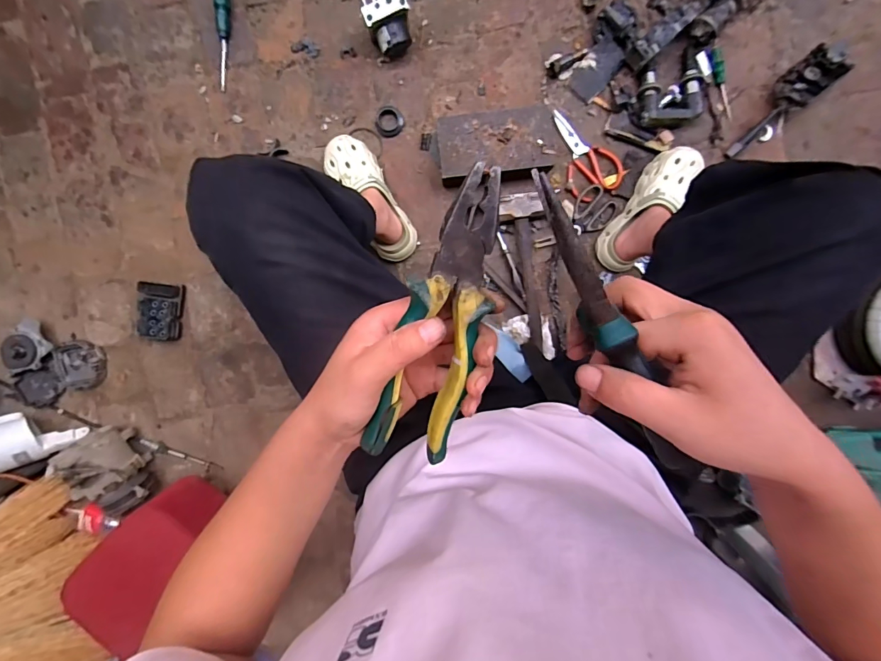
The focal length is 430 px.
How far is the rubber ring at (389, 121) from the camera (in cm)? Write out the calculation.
Edges: (389, 105), (389, 138)
True size parallel to the image plane ≈ 6.7 cm
Apparent size = 138 - 105 = 33 px
Depth = focal length × true size / apparent size = 430 × 6.7 / 33 = 87.3 cm
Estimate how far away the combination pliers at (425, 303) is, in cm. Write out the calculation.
Edges: (476, 164), (380, 452)
True size parallel to the image plane ≈ 18.6 cm
Apparent size = √((476 - 380)² + (452 - 164)²) = 304 px
Depth = focal length × true size / apparent size = 430 × 18.6 / 304 = 26.3 cm
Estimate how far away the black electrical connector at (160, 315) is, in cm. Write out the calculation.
Edges: (161, 283), (161, 342)
True size parallel to the image plane ≈ 12.2 cm
Apparent size = 342 - 283 = 59 px
Depth = focal length × true size / apparent size = 430 × 12.2 / 59 = 88.9 cm
